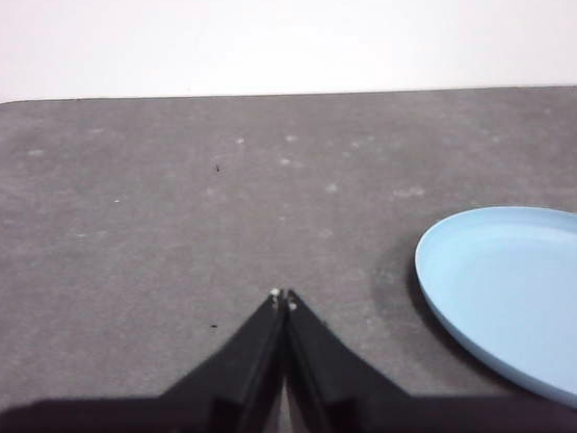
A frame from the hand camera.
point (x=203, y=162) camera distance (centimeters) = 53.0
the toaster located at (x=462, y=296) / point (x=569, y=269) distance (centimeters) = can't see any toaster
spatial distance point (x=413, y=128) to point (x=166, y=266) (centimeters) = 41.0
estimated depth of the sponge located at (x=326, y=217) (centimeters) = not in view
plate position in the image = (x=525, y=299)
